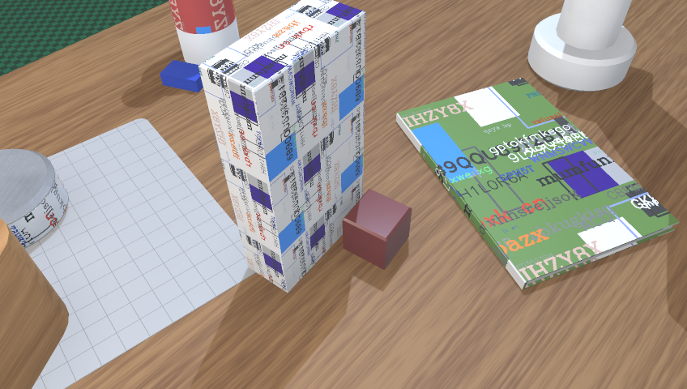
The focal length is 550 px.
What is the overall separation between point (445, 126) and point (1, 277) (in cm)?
34.1

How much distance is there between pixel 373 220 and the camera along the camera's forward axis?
0.369 metres

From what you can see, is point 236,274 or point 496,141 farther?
point 496,141

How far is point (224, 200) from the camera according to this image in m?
0.430

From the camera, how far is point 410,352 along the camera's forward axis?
1.118 feet

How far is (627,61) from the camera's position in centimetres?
50.0

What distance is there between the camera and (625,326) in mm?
351

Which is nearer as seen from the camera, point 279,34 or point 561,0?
point 279,34

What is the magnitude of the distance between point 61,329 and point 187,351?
8.4cm

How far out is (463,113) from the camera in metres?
0.484

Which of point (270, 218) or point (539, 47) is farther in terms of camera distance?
point (539, 47)

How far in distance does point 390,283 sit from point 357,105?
0.408 feet

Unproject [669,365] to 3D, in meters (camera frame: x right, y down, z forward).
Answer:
(0.198, 0.104, 0.332)

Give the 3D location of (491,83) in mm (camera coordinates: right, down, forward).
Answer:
(143, -108, 530)

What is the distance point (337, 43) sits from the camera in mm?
287

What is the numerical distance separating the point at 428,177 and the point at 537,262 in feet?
0.367

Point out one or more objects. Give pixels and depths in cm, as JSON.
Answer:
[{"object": "book", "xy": [532, 181], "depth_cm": 42.6}, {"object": "cube", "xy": [376, 228], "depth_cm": 36.4}]

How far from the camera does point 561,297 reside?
1.201 ft
